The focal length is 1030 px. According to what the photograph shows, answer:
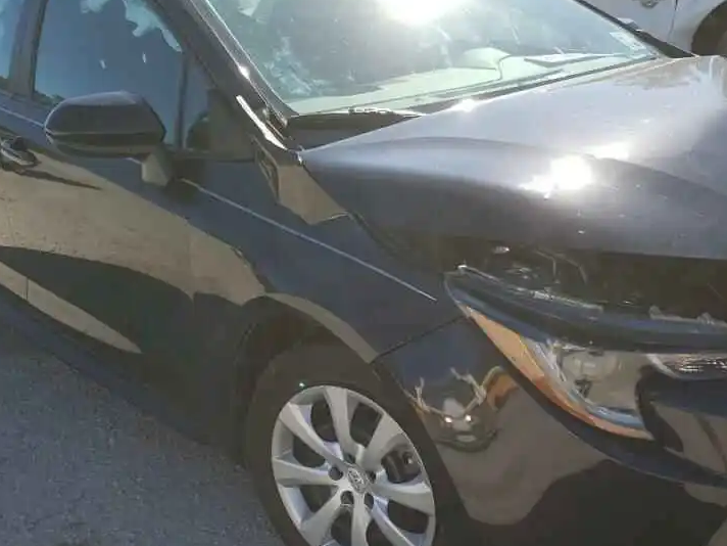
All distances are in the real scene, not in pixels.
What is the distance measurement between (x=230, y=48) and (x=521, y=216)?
1088 millimetres

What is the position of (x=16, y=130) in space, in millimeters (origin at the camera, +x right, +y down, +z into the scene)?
(-1163, -481, 3597)

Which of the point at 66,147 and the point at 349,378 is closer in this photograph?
the point at 349,378

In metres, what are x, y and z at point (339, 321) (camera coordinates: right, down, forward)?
(-0.05, 0.11, 2.35)

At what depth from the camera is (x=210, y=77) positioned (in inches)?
112

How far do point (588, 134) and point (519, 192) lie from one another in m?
0.41

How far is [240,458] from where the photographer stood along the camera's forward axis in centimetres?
289

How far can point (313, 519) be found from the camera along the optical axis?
8.63 ft

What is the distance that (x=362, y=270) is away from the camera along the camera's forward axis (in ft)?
7.65

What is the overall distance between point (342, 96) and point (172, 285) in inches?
27.9

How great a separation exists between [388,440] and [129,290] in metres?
1.12

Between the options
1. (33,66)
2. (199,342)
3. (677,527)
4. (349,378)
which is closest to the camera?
(677,527)

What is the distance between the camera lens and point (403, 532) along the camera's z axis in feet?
7.94

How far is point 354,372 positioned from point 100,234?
46.5 inches

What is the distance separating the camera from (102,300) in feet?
10.8

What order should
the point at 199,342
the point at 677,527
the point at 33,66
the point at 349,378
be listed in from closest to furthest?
1. the point at 677,527
2. the point at 349,378
3. the point at 199,342
4. the point at 33,66

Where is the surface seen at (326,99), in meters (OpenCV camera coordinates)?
(-0.10, -0.48, 2.85)

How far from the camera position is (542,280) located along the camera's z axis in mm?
2180

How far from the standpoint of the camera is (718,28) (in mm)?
7301

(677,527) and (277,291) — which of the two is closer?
(677,527)

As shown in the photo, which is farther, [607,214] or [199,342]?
[199,342]

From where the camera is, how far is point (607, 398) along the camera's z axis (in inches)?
79.0

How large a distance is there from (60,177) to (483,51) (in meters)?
1.40
